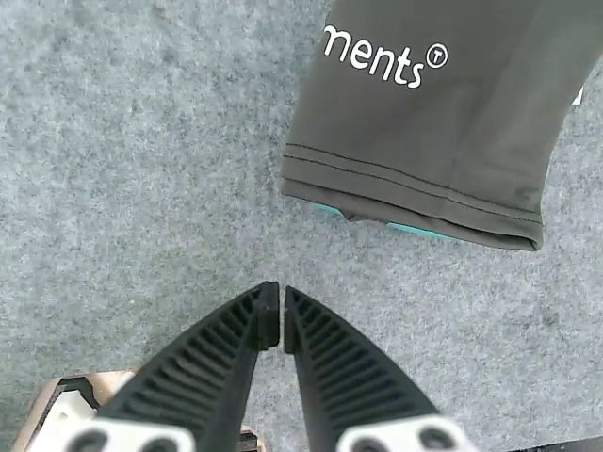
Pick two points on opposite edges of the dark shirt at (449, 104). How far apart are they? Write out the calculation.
True size ≈ 14.2 cm
Opposite edges: (306, 77), (561, 126)
Apparent size = √((561 - 306)² + (126 - 77)²) = 260 px
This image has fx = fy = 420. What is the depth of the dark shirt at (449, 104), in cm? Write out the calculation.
Distance = focal length × true size / apparent size = 420 × 14.2 / 260 = 22.9 cm
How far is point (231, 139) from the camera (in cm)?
24.6
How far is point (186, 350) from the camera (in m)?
0.10
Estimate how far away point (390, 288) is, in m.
0.28
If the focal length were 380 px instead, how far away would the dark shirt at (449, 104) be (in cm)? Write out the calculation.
Distance = focal length × true size / apparent size = 380 × 14.2 / 260 = 20.8 cm
